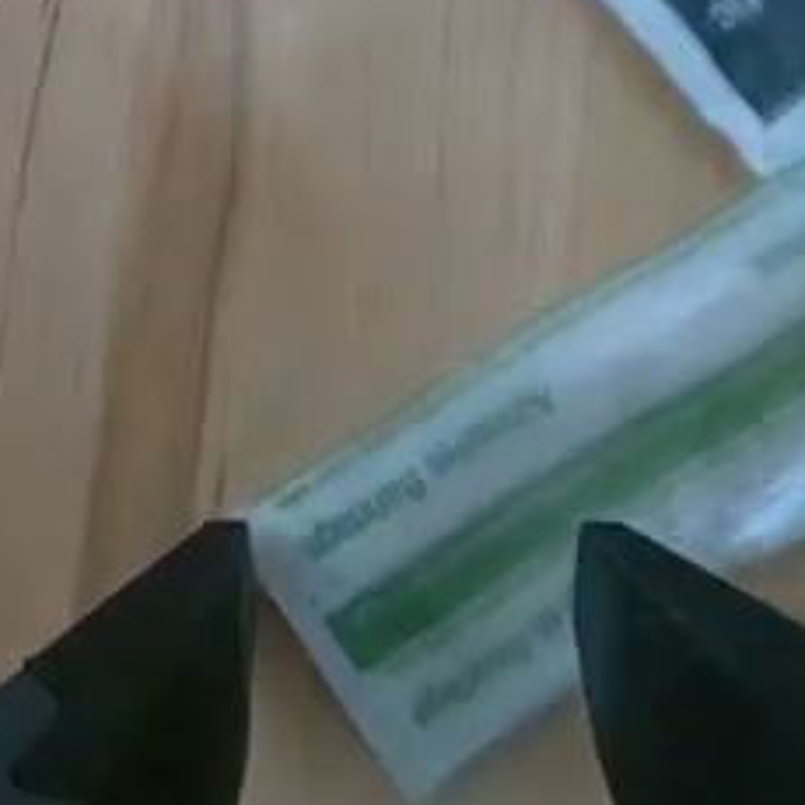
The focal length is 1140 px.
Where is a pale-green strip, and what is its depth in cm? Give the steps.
Location: (701, 400)
Edges: (639, 267), (798, 539)
Apparent span = √((798 - 639)² + (539 - 267)²) = 315 px
Physical span ≈ 3.2 cm
Depth = focal length · physical span / apparent span = 1140 · 3.2 / 315 = 11.6 cm
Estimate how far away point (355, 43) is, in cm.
10.9
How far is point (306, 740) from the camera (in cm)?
11.1
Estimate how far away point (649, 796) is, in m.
0.087
